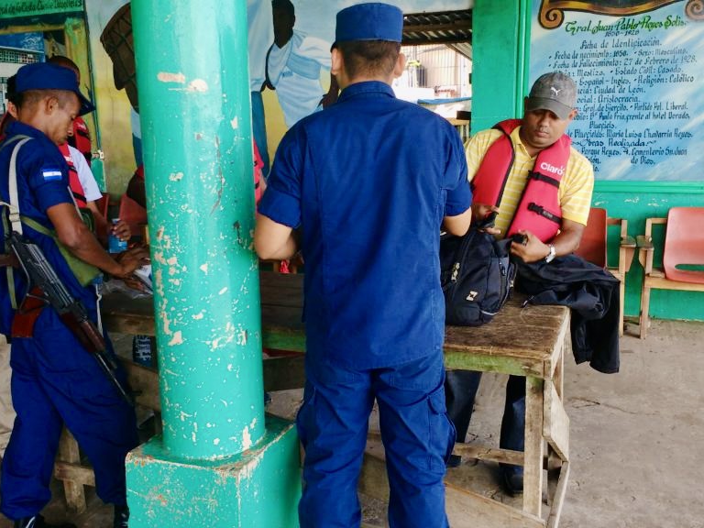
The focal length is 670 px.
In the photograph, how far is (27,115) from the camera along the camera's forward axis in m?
2.38

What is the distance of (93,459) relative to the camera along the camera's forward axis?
2448mm

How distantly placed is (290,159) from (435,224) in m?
0.44

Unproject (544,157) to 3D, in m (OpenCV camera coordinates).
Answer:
(0.76, -0.42, 2.66)

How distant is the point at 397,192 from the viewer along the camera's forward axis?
170 cm

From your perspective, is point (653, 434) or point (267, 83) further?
point (267, 83)

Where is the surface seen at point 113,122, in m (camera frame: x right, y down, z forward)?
(-2.41, -1.43, 6.72)

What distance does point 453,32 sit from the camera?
21.6 feet

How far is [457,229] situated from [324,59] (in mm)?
4263

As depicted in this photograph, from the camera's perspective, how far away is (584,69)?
205 inches

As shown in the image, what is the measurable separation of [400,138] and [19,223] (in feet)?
4.54

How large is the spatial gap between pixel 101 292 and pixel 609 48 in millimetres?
4172

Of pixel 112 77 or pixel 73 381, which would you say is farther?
pixel 112 77

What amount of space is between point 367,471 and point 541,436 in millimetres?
605

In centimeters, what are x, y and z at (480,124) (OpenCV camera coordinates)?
(105, -114, 550)

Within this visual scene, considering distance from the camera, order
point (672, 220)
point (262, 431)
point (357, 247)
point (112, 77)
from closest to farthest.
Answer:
1. point (357, 247)
2. point (262, 431)
3. point (672, 220)
4. point (112, 77)

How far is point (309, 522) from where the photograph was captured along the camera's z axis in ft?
6.24

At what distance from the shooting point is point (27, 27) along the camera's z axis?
697cm

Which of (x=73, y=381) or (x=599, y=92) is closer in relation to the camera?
(x=73, y=381)

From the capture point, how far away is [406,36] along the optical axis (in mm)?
6259

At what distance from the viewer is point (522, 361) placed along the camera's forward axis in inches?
80.2

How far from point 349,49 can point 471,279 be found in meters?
0.90

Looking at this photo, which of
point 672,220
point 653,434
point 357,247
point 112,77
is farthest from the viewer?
point 112,77
